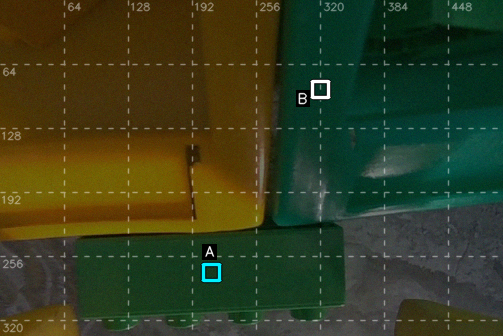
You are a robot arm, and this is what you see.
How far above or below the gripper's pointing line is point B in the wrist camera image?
up by 2 inches
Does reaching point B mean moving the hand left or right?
right
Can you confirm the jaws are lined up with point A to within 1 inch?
yes
